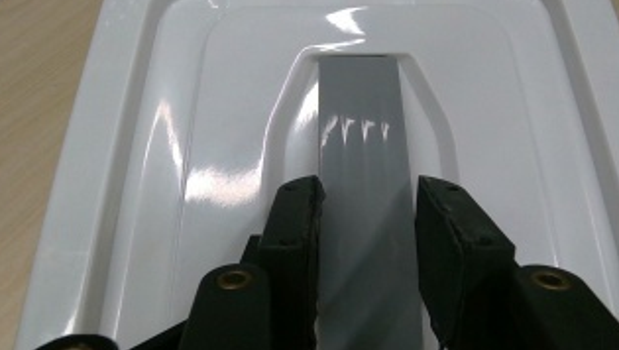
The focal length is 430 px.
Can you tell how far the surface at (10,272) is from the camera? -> Around 249 mm
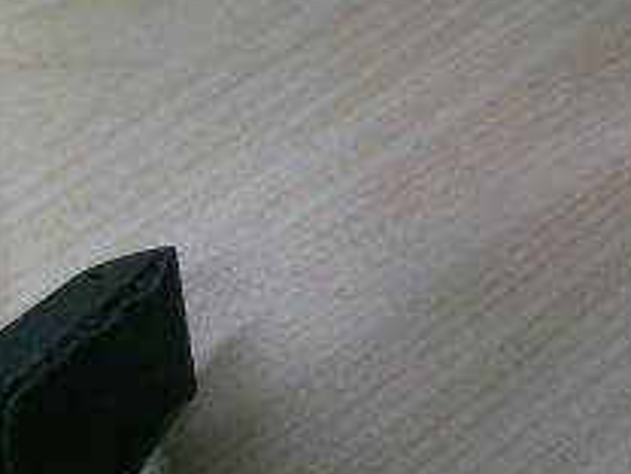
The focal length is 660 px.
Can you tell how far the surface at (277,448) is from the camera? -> Around 97 mm
